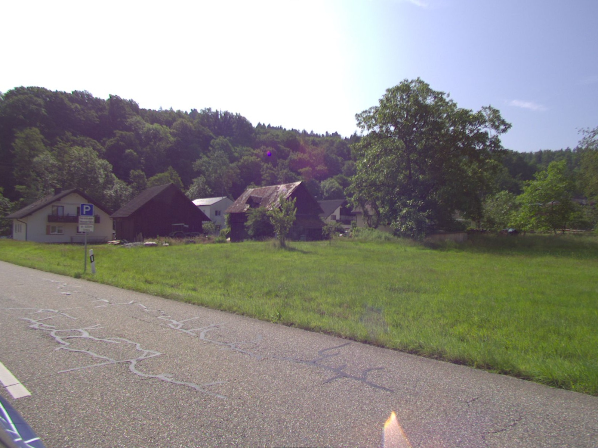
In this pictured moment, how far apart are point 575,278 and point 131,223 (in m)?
43.7

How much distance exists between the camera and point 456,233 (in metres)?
34.6

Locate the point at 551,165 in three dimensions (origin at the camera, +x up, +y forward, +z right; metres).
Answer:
(5.64, 37.00, 25.01)

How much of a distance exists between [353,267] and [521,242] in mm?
18806

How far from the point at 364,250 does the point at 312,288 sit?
21558 mm

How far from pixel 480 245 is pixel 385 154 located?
1297cm

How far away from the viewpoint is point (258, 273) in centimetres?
1565

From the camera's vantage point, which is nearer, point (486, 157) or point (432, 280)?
point (432, 280)

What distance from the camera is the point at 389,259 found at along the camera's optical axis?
2274 cm

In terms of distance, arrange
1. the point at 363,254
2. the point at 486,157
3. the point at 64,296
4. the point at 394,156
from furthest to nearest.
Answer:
1. the point at 394,156
2. the point at 486,157
3. the point at 363,254
4. the point at 64,296

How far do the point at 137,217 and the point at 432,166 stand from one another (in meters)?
33.9

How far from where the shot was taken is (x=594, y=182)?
34.5 m

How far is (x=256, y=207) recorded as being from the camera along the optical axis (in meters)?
48.2

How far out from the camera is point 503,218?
52.3 metres

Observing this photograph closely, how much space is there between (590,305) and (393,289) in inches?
175

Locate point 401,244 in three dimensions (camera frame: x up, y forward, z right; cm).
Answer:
(-185, 3430, 945)

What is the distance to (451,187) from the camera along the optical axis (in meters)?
32.5

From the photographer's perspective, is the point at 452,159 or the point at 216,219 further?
the point at 216,219

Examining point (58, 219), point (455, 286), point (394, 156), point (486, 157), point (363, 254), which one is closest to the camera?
point (455, 286)

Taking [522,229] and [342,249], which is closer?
[342,249]

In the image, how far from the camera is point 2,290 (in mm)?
11652

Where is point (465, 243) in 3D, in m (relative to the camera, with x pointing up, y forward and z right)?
(-1.65, 31.81, 14.21)

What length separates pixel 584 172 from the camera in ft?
119
